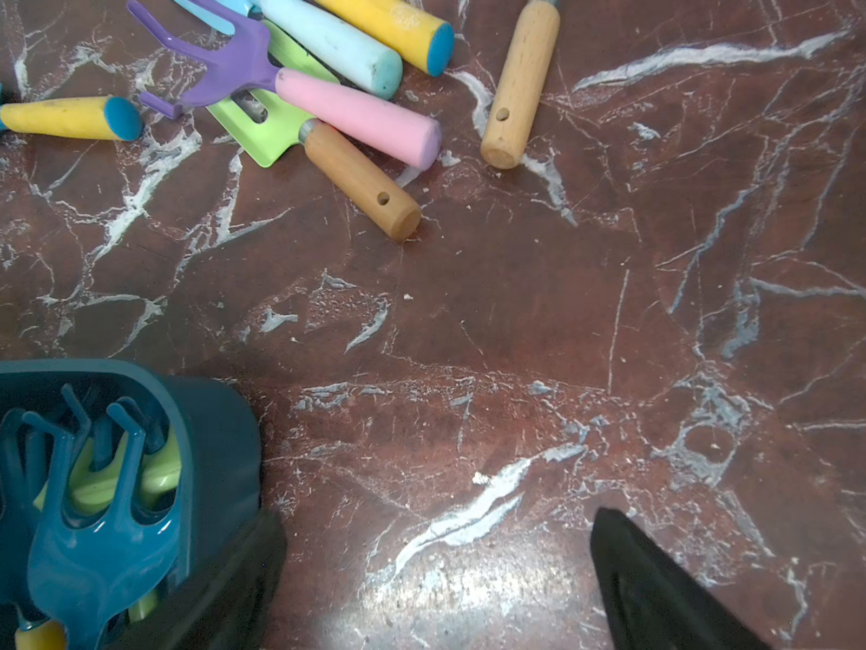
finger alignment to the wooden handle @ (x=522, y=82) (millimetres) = 43 right, 106 up
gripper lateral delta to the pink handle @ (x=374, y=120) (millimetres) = 36 left
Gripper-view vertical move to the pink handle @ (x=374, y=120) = up
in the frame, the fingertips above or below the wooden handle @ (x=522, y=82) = below
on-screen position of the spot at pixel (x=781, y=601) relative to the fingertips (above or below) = below
